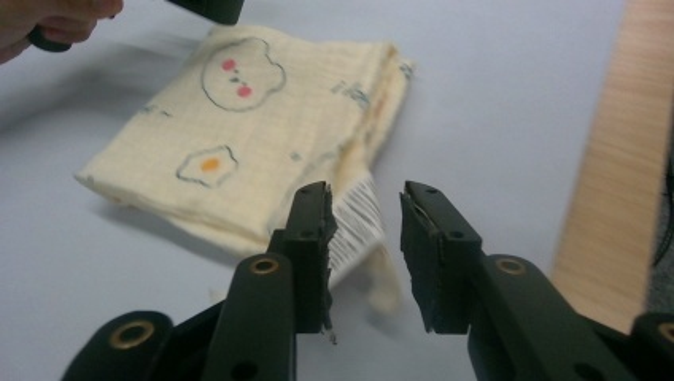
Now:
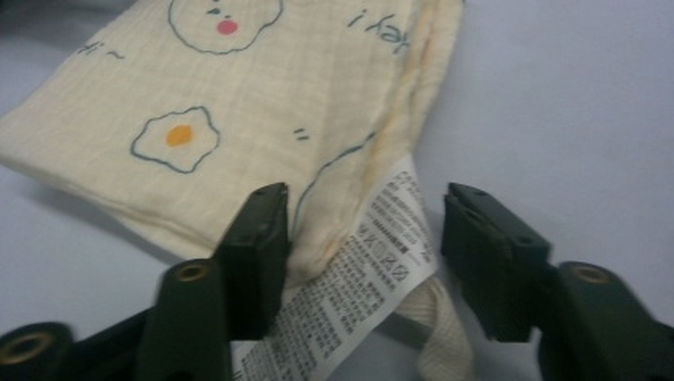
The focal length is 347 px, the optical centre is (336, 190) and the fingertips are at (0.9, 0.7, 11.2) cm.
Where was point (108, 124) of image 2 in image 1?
[161, 161]
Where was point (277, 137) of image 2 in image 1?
[277, 162]
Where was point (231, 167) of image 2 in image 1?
[245, 181]
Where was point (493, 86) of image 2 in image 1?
[428, 134]
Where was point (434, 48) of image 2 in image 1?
[385, 108]
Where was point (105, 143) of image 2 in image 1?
[160, 171]
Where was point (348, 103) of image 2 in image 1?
[328, 136]
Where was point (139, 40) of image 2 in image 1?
[182, 102]
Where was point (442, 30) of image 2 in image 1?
[391, 96]
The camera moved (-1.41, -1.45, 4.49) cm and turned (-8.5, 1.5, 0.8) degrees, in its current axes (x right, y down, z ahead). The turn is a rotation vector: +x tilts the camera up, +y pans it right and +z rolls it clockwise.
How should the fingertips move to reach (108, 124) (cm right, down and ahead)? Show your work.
Match in image 1: (161, 161)
Lens distortion: small
With the camera's turn undone = (161, 161) rotated by (8.5, -1.5, -0.8) degrees = (144, 110)
Parallax in x = 144 - 108 = 36 px
Pixels from centre = 144 - 336 = -192 px
Depth = (focal length · move right - pixels from centre · move ahead) / parallax = (347 · (-1.41) - (-192) · 4.49) / 36 = (-489.27 - (-862.08)) / 36 = 372.81 / 36 = 10.4 cm
Right of the camera = (x - centre x) · depth / focal length = (108 - 336) · 10.4 / 347 = -6.8 cm
Down from the camera = (y - centre y) · depth / focal length = (124 - 190) · 10.4 / 347 = -2.0 cm
Offset = (right, down, depth) - fingertips = (-6.8, -2.0, 10.4) - (0.9, 0.7, 11.2) = (-7.7, -2.7, -0.8) cm
Is that point where the fingertips would close? no
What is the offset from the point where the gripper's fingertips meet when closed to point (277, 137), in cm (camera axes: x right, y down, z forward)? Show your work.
Match in image 1: (277, 162)
Lens distortion: small, but the shift is too small to rely on once the turn is undone
Depth ≈ 11.2 cm
Right of the camera = (x - centre x) · depth / focal length = (277 - 336) · 11.2 / 347 = -1.9 cm
Down from the camera = (y - centre y) · depth / focal length = (137 - 190) · 11.2 / 347 = -1.7 cm
Offset = (right, down, depth) - fingertips = (-1.9, -1.7, 11.2) - (0.9, 0.7, 11.2) = (-2.8, -2.4, 0.0) cm
Is that point where the fingertips would close? no
